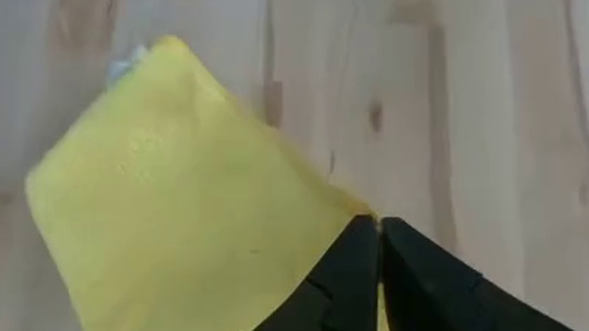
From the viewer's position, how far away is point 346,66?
0.32 metres

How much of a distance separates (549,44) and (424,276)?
0.31 meters

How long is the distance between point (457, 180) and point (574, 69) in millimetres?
118

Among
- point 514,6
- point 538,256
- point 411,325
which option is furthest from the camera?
point 514,6

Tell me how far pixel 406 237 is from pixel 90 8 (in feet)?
1.00

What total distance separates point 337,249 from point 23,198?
0.896 feet

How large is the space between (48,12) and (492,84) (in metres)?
0.29

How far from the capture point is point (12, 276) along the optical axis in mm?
294

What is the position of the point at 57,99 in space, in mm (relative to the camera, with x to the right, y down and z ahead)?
(-146, -41, 315)

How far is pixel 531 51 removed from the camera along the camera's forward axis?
320mm

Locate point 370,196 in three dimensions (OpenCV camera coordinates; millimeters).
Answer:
(48, 19, 301)

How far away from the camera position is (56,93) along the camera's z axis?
0.32m

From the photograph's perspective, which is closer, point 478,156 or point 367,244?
point 367,244

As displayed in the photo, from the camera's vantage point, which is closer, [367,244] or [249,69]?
[367,244]

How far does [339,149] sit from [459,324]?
24.8 cm

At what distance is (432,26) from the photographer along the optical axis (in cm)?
32.5

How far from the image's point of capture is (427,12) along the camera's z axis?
0.33 metres

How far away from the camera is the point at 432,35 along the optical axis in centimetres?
32.4

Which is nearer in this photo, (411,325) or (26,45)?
(411,325)

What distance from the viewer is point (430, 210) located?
0.982ft

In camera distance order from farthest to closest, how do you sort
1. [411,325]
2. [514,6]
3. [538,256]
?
[514,6], [538,256], [411,325]

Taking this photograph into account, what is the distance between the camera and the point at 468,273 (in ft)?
0.24

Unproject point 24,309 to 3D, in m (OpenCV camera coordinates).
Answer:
(-0.151, 0.081, 0.290)
